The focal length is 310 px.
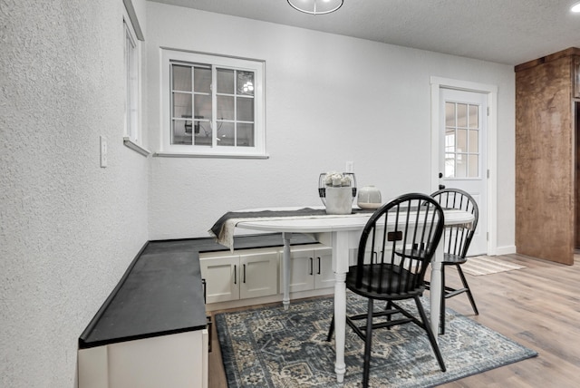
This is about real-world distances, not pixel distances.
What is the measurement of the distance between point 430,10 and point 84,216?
319 centimetres

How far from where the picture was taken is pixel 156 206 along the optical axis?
2.71m

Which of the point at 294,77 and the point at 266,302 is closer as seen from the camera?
the point at 266,302

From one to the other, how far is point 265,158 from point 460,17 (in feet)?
7.58

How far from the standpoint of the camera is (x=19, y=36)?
676 mm

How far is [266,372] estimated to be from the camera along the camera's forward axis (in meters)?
1.60

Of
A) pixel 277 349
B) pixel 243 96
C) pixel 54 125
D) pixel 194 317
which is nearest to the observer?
pixel 54 125

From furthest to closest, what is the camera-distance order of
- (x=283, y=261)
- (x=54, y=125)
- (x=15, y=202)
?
1. (x=283, y=261)
2. (x=54, y=125)
3. (x=15, y=202)

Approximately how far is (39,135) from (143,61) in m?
2.12

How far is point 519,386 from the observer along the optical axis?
4.81 ft

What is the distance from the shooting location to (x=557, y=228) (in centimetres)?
373

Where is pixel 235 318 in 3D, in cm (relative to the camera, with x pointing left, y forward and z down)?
(40, 223, 91)

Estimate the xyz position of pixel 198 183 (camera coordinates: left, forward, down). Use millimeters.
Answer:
(841, 2818, -96)

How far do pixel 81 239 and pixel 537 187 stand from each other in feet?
16.0

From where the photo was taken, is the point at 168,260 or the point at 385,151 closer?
the point at 168,260

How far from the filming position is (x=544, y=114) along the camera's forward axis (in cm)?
385

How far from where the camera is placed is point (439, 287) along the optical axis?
171 cm

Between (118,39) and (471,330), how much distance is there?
2.77 metres

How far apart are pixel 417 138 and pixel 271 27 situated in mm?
2049

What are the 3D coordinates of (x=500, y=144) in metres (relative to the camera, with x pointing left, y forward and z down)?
(-2.83, 4.10, -0.66)

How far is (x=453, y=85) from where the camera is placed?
3777mm

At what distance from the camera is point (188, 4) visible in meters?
2.69

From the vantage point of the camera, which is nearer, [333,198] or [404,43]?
[333,198]
